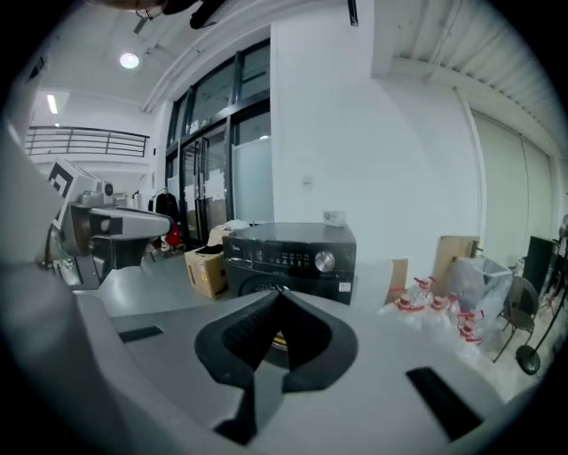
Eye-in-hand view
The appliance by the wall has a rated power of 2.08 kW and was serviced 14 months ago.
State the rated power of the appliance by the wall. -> The appliance by the wall has a rated power of 2.08 kW.
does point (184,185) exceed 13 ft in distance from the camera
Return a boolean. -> false
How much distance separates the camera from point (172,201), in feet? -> 8.6 ft.
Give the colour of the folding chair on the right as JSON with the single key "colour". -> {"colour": "grey"}
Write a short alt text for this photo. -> A fisheye view past a gripper shows a dark front-loading appliance against a wall in a bright white room.
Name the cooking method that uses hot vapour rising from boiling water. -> Steaming
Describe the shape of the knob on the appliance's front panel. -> Round
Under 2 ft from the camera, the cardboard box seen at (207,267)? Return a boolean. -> false
